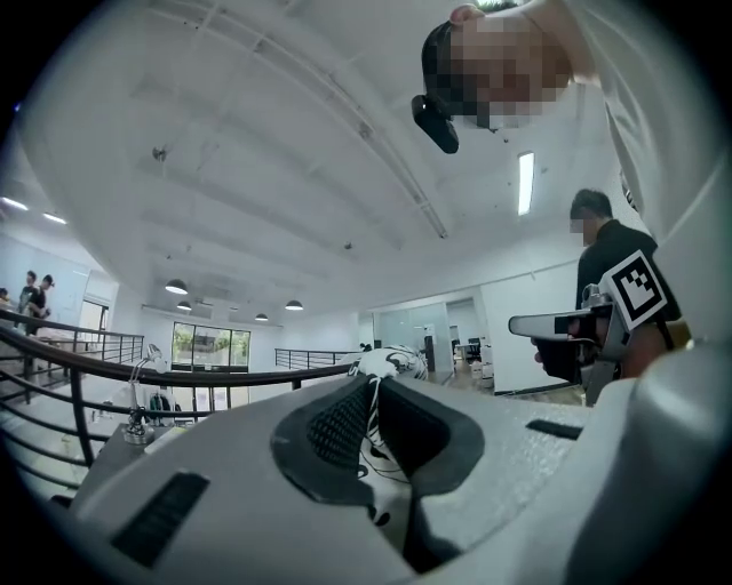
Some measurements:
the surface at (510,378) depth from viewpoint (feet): 8.0
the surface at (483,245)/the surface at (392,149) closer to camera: surface at (392,149)
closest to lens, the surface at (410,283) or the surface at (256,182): surface at (256,182)
